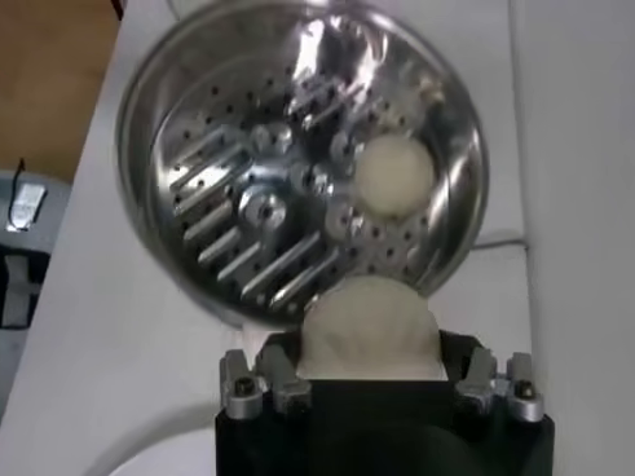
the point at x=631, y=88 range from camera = 42.0 cm.
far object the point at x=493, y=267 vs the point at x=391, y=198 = The point at x=493, y=267.
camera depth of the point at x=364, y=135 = 41.8 cm.
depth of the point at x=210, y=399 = 47.5 cm.
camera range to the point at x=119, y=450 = 45.1 cm.
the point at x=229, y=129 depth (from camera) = 40.8 cm.
